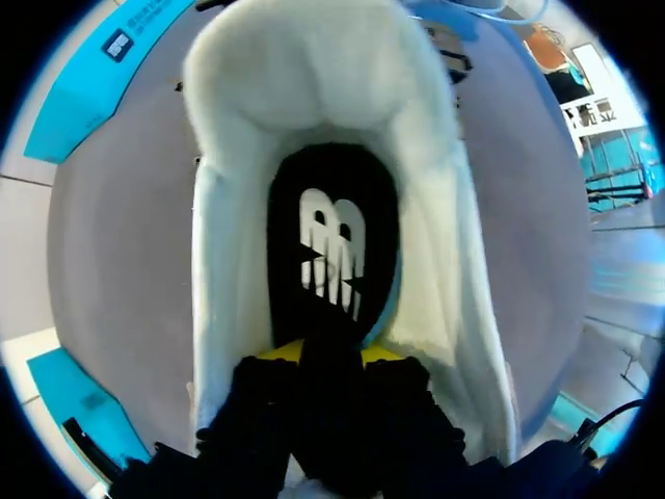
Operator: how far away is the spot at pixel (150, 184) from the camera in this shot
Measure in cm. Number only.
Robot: 13.5
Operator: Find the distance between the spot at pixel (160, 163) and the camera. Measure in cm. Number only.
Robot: 13.4
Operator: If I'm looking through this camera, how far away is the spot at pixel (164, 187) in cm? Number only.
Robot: 13.4
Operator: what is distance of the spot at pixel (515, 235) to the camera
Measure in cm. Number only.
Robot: 13.0
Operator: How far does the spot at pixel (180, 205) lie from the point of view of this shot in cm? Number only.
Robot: 13.4
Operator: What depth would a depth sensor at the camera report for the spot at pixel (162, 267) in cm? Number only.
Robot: 13.5
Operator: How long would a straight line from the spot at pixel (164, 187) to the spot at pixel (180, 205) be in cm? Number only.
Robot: 2.7
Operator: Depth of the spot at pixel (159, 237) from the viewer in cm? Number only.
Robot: 13.5
